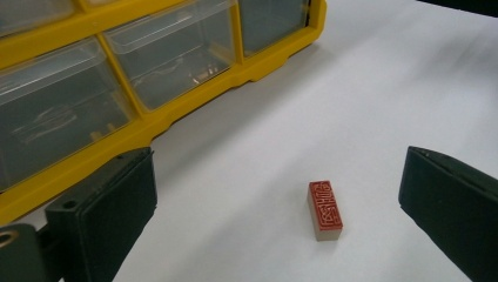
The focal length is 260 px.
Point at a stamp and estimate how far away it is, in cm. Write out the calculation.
Position in the image: (324, 210)
Opposite edges: (318, 181), (331, 240)
Size in pixels = sqrt((331 - 318)**2 + (240 - 181)**2) = 60 px
True size ~ 4.1 cm
Depth = focal length * true size / size in pixels = 260 * 4.1 / 60 = 17.8 cm
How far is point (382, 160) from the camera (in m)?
0.219
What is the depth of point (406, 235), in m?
0.177
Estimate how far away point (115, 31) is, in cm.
17.4
